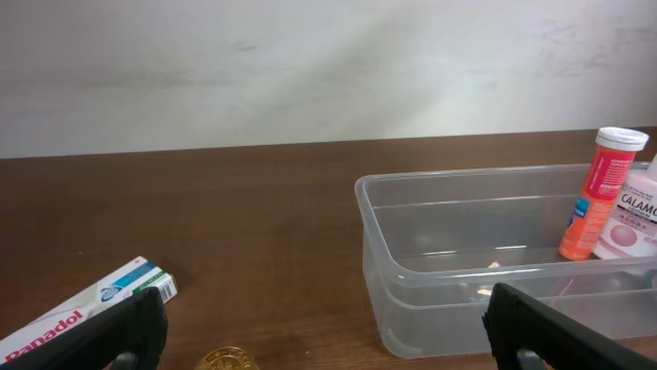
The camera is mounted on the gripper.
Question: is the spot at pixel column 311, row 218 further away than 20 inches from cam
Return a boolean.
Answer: False

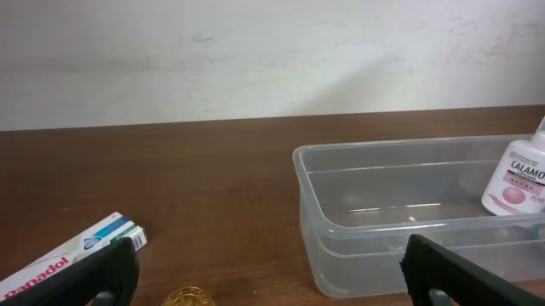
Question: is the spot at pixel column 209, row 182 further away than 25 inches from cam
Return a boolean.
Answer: False

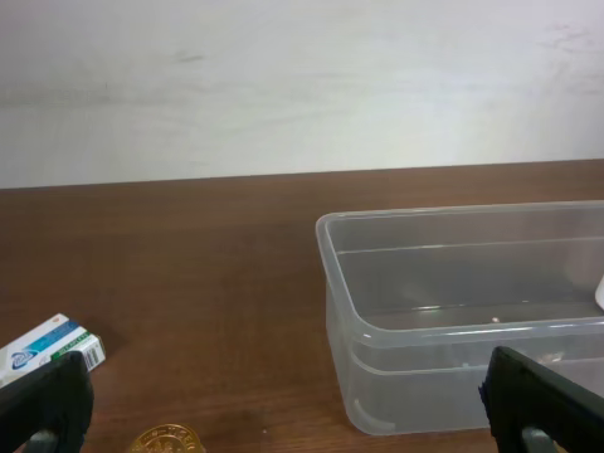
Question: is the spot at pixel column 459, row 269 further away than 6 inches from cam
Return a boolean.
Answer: True

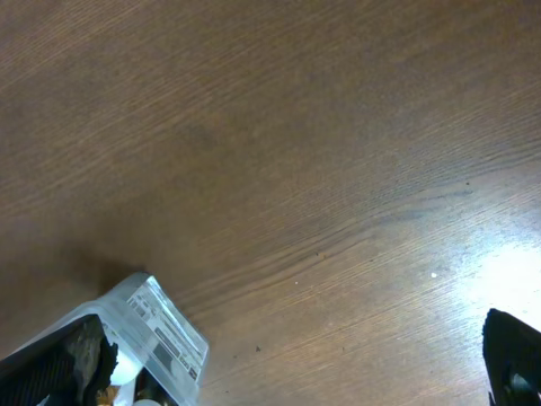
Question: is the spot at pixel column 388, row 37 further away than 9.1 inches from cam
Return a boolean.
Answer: True

